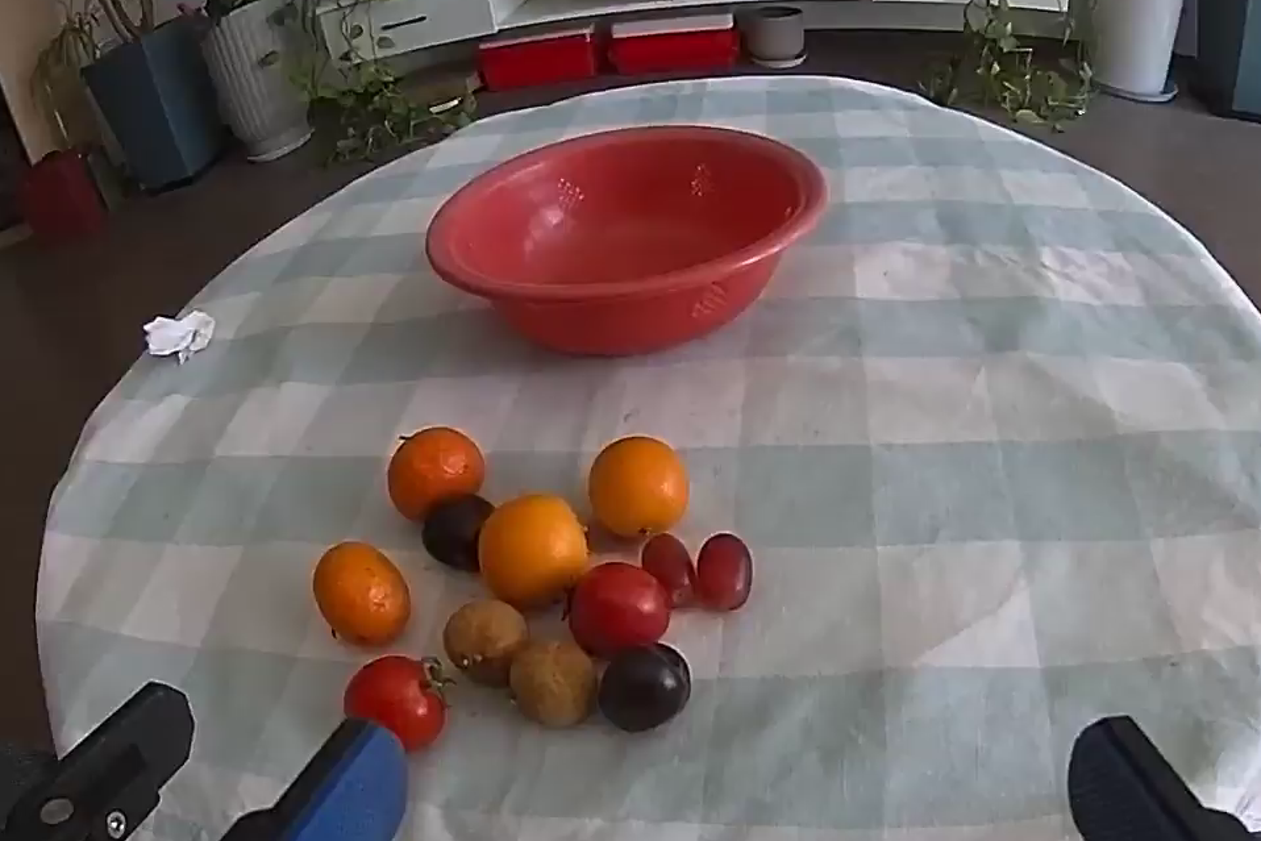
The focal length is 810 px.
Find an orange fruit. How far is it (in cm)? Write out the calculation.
Position in the image: (531, 552)
Opposite edges: (481, 575), (583, 525)
Size in pixels = √((583 - 481)² + (575 - 525)²) = 114 px
Real size ≈ 3.9 cm
Distance from the camera = focal length · real size / size in pixels = 810 · 3.9 / 114 = 27.7 cm
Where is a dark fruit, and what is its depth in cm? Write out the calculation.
Position in the image: (648, 682)
Opposite edges: (599, 697), (690, 680)
Size in pixels = √((690 - 599)² + (697 - 680)²) = 93 px
Real size ≈ 2.8 cm
Distance from the camera = focal length · real size / size in pixels = 810 · 2.8 / 93 = 24.4 cm
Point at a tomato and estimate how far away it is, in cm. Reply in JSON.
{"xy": [399, 694], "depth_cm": 23.1}
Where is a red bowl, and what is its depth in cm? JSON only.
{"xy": [640, 236], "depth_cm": 44.9}
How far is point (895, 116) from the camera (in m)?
0.570
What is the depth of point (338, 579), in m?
0.255
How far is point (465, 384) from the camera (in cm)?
37.4
